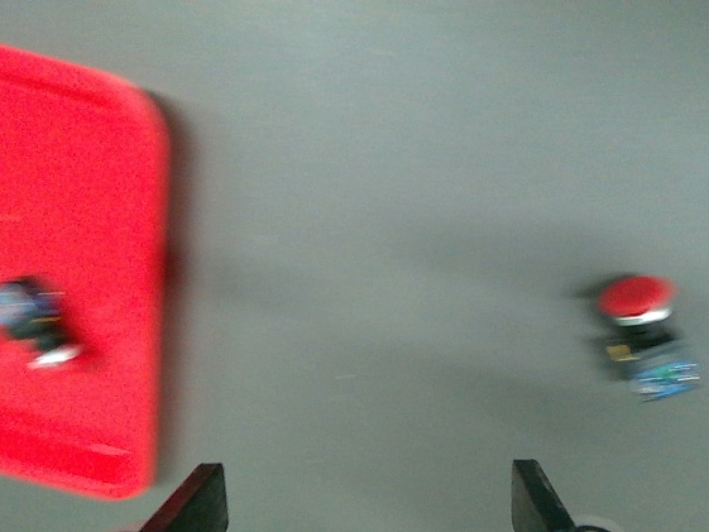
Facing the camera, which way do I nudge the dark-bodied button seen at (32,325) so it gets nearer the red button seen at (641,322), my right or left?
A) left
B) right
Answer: A
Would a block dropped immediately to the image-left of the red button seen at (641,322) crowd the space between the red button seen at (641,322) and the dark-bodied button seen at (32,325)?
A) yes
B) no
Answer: A
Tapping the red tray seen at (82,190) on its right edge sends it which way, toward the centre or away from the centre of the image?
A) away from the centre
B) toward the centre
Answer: A
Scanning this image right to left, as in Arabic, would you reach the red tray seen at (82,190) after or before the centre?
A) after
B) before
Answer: A
